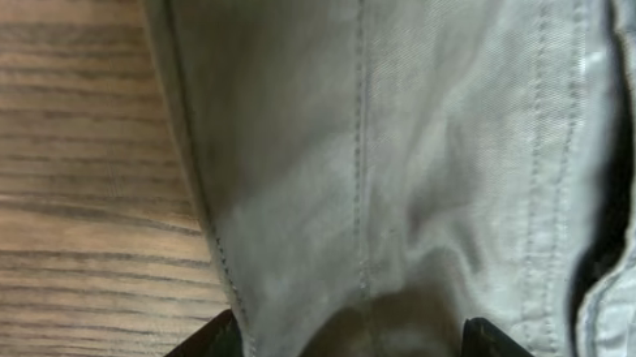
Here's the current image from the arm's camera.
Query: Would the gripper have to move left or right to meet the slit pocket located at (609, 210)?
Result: right
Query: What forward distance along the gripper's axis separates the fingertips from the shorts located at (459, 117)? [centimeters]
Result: approx. 3.2 centimeters
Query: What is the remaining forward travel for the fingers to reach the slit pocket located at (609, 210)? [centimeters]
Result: approx. 3.2 centimeters
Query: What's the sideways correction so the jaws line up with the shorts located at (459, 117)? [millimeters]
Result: right by 26 millimeters
